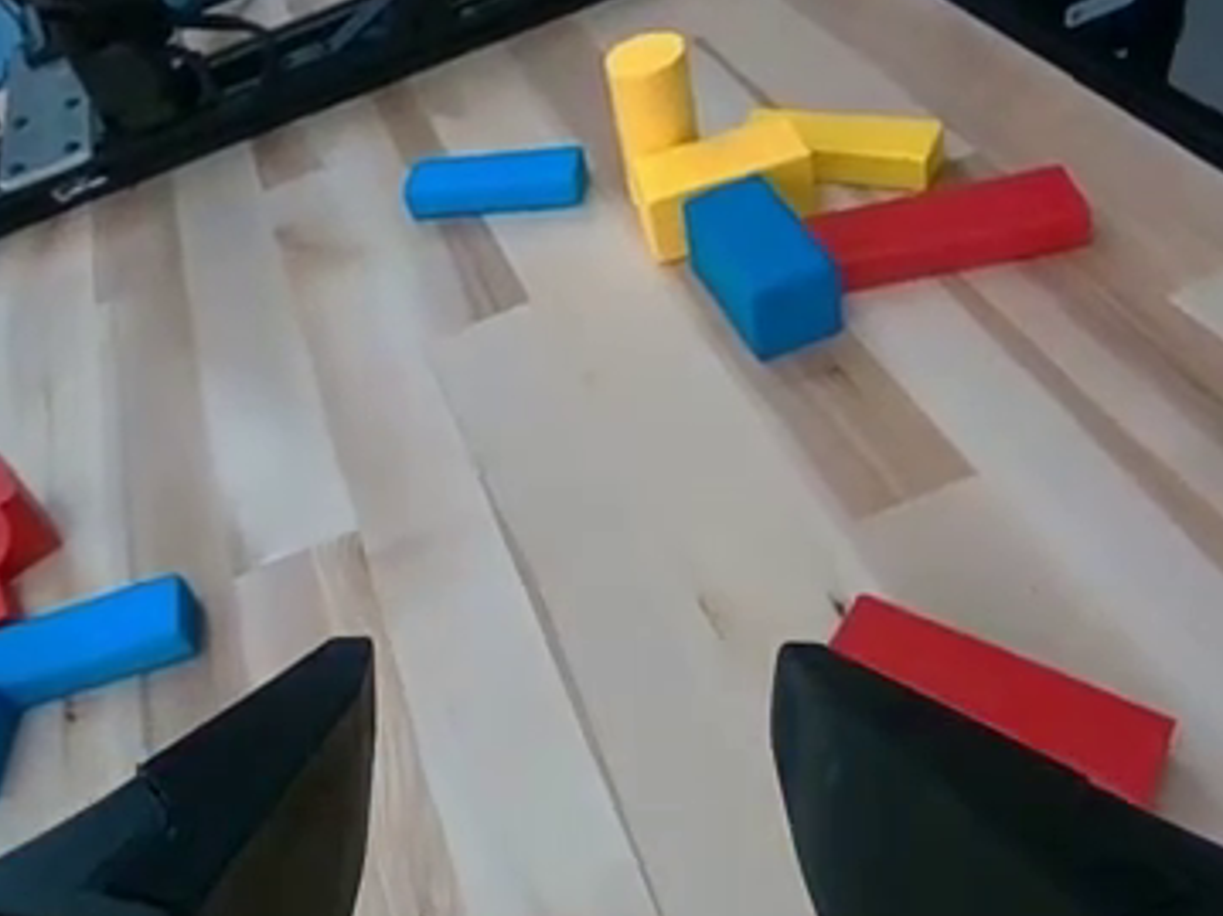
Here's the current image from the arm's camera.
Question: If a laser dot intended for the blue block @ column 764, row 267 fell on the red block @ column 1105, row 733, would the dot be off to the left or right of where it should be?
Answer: Right.

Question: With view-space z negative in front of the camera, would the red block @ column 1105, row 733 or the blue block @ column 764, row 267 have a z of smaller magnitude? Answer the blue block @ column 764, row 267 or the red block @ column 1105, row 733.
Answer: The red block.

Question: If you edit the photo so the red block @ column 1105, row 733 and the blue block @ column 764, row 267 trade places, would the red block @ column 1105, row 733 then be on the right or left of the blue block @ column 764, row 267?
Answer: Left.

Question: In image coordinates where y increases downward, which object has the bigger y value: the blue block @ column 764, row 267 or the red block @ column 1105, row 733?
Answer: The red block.

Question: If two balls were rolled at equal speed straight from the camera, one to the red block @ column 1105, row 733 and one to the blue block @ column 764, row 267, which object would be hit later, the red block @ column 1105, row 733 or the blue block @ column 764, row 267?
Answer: The blue block.

